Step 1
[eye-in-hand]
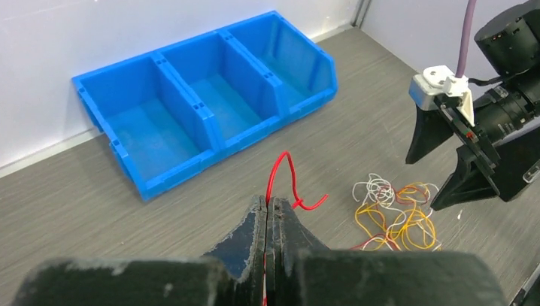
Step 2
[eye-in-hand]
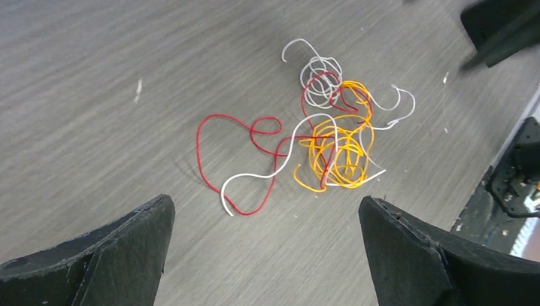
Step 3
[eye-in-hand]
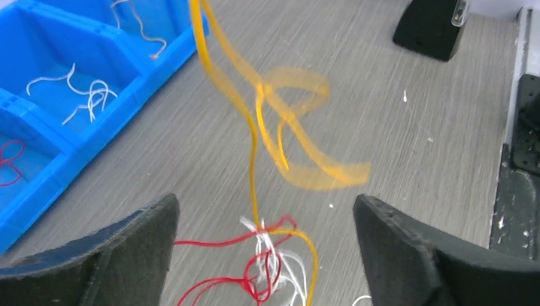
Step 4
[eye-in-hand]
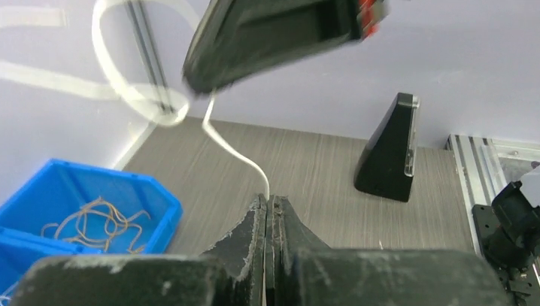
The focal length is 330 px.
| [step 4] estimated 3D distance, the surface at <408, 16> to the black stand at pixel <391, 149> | 10 inches |
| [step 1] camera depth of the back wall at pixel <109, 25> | 22 inches |
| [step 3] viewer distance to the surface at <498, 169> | 17 inches |
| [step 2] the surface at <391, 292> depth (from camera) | 4 inches |
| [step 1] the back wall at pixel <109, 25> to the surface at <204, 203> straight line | 13 inches |
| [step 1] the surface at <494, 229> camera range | 24 inches |
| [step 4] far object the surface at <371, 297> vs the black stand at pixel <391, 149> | The black stand at pixel <391, 149> |
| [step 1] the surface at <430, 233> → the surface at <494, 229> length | 5 inches |
